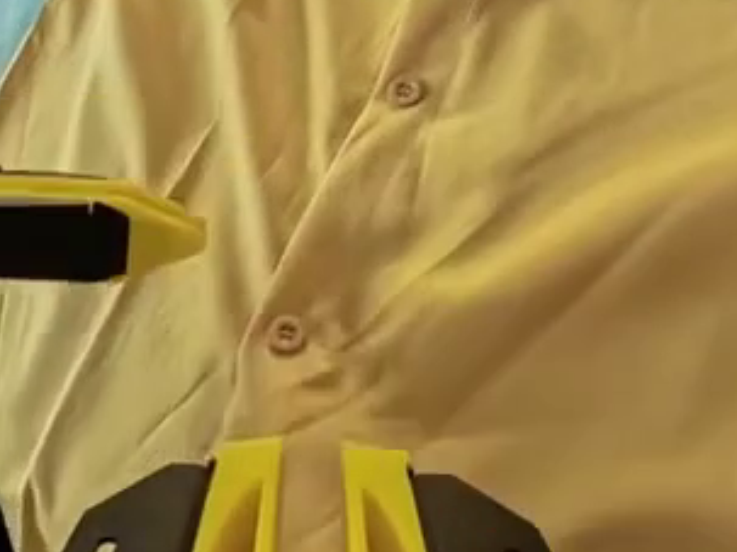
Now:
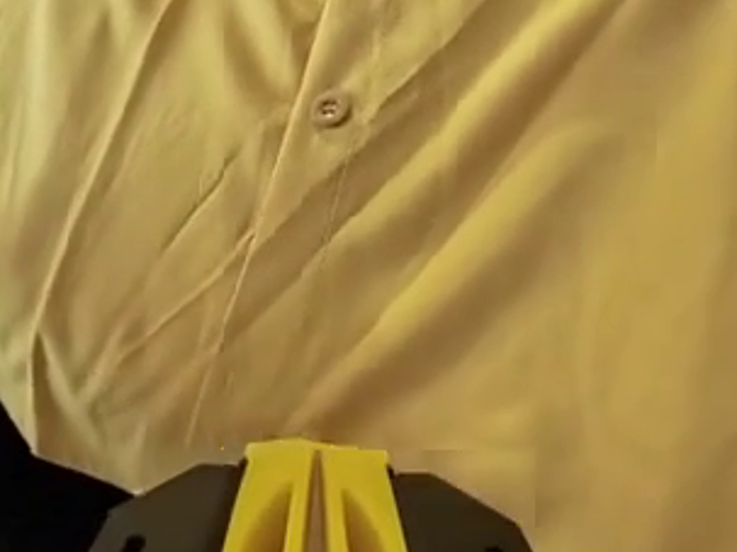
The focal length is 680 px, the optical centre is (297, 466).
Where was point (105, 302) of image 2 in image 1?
[90, 467]
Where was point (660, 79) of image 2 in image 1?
[605, 387]
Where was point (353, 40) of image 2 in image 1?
[320, 270]
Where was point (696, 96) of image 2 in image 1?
[635, 415]
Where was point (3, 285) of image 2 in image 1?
[5, 425]
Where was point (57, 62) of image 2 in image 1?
hidden
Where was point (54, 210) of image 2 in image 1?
[56, 364]
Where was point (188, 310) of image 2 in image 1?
hidden
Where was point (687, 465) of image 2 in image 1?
out of view
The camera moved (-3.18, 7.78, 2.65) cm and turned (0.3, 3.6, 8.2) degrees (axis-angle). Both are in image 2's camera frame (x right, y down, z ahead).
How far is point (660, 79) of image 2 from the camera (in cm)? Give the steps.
Same point in image 1: (605, 387)
Lens distortion: too large to triangulate
Depth ≈ 16.0 cm
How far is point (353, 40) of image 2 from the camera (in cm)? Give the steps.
Same point in image 1: (320, 270)
Lens distortion: too large to triangulate
Depth ≈ 20.3 cm
